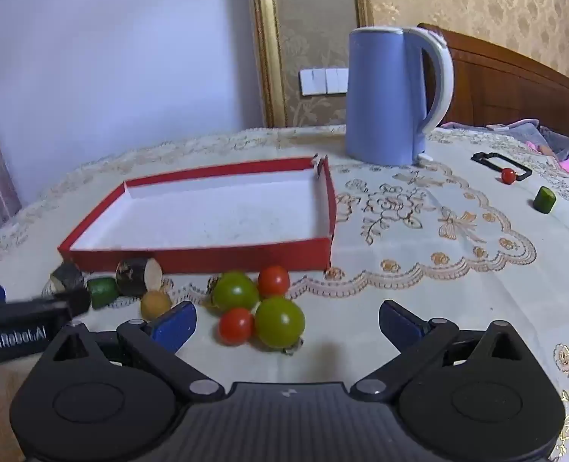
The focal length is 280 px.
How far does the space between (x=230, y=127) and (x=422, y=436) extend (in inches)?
41.71

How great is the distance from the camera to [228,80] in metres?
0.894

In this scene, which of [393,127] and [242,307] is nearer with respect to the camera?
[242,307]

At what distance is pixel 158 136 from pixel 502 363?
110.6 cm

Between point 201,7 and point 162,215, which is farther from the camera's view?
point 201,7

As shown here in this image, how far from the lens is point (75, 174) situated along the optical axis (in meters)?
0.643

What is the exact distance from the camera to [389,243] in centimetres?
27.2

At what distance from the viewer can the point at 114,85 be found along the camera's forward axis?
0.808m

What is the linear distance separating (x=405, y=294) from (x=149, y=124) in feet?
3.363

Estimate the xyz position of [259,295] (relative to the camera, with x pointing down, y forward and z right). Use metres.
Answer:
(0.051, 0.222, -0.020)

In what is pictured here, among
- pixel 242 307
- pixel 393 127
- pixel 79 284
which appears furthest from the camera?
pixel 393 127

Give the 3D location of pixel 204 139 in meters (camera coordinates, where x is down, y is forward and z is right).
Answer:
(-0.231, 0.677, -0.202)

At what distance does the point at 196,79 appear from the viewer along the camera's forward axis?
87.0 cm

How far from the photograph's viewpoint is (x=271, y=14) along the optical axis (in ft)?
2.319

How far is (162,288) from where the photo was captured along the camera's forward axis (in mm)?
249

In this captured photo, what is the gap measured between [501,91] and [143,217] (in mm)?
1429

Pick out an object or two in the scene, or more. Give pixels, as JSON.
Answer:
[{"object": "lace-covered counter", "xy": [424, 226]}]

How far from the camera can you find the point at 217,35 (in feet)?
2.617
